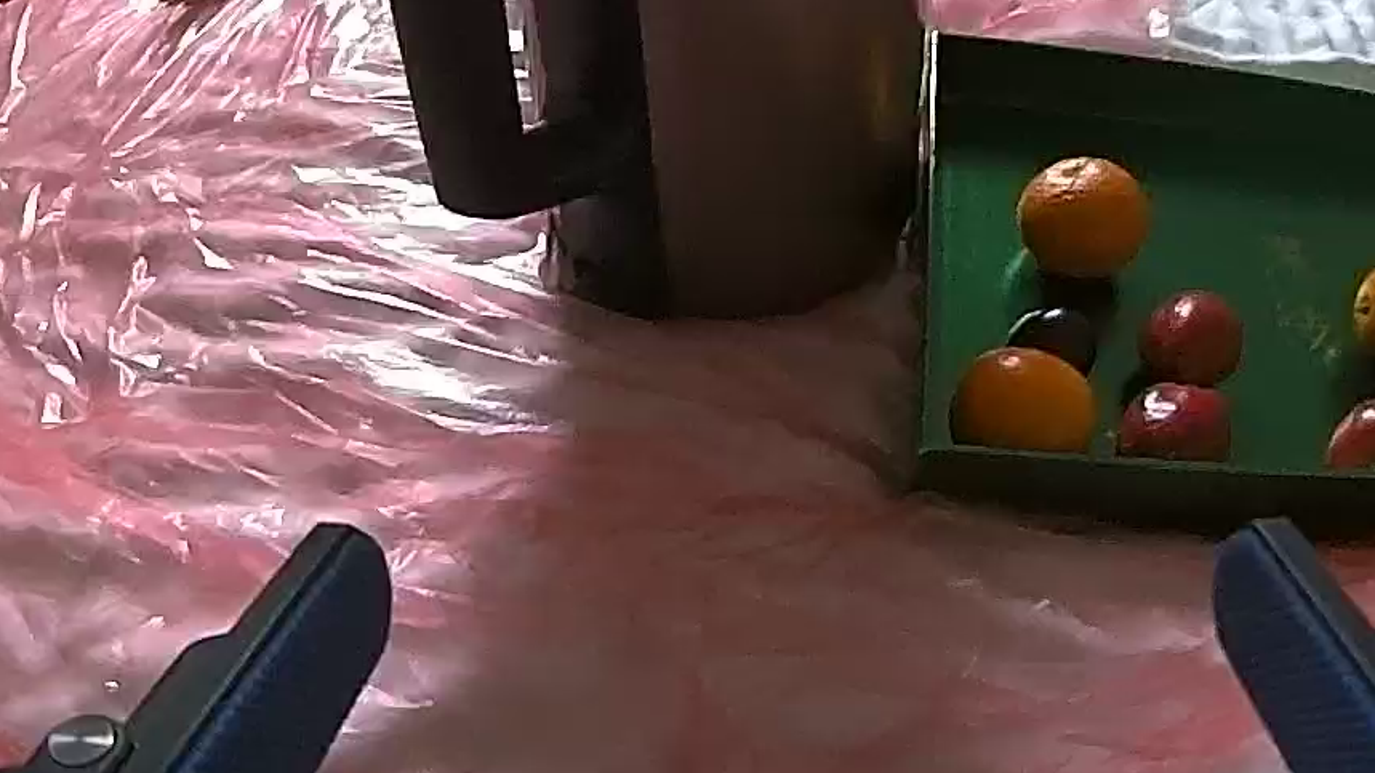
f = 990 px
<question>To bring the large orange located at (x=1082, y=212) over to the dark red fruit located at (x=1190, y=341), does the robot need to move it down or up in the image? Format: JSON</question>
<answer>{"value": "down"}</answer>
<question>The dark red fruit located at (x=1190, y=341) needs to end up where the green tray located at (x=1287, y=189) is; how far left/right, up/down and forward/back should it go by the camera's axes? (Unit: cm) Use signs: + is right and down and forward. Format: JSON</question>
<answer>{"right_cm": 8.8, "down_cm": -5.3, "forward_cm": 9.8}</answer>
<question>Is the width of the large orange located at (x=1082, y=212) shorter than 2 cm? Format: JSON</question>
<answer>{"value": false}</answer>
